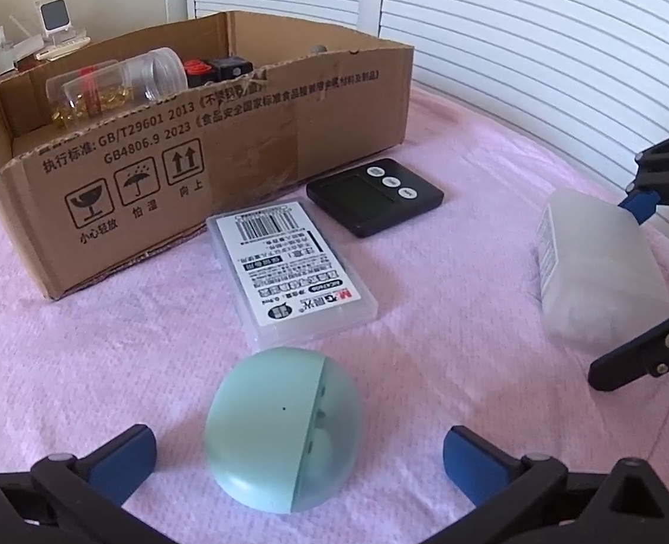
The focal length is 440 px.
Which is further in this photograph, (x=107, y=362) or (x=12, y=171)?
(x=107, y=362)

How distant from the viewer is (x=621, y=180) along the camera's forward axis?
1.492 ft

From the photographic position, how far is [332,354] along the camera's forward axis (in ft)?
0.57

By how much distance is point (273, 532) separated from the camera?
12.0cm

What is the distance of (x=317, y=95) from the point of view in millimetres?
225

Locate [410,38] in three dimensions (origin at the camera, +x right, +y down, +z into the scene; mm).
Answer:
(123, -364, 609)

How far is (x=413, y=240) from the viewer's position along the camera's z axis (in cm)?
23.1

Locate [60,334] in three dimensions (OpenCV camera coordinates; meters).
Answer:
(-0.124, 0.025, 0.170)

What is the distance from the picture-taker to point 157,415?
0.483 ft

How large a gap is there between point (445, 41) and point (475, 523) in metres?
0.64

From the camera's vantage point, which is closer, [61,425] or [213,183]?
[61,425]

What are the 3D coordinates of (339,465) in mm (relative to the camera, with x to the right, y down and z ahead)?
(2, 58, 124)

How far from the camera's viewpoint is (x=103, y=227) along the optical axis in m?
0.18

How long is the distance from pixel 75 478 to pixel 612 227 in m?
0.24

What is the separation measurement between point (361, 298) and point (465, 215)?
4.22 inches

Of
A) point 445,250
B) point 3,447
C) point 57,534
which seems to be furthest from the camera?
point 445,250

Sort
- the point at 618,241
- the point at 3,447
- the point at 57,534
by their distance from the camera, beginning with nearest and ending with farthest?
the point at 57,534
the point at 3,447
the point at 618,241

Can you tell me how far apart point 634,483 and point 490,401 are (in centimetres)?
9.0

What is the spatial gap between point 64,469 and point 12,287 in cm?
16.3

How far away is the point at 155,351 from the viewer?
168mm

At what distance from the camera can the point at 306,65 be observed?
20.8 cm

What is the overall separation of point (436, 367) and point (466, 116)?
0.28m
